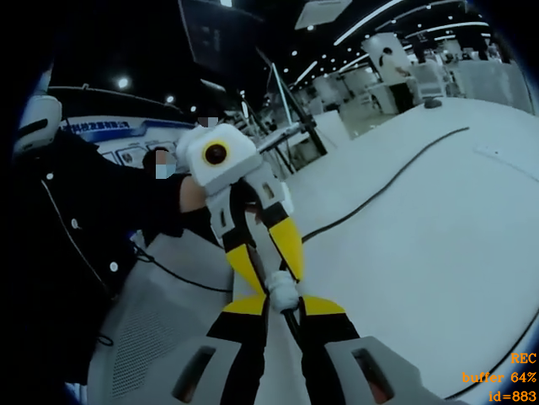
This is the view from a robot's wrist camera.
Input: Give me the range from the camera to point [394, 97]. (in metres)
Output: Roughly 2.349 m from the viewpoint.
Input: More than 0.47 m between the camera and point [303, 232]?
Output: No
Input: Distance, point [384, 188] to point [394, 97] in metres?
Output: roughly 3.568 m
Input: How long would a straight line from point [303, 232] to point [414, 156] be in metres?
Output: Roughly 0.309 m.
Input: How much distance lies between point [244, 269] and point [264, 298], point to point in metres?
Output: It's about 0.049 m.
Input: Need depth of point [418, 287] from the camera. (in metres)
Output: It's roughly 0.127 m from the lens.
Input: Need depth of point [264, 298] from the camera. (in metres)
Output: Somewhere near 0.100 m.
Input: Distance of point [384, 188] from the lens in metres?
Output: 0.286 m.
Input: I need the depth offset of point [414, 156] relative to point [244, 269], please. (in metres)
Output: Roughly 0.156 m farther from the camera.
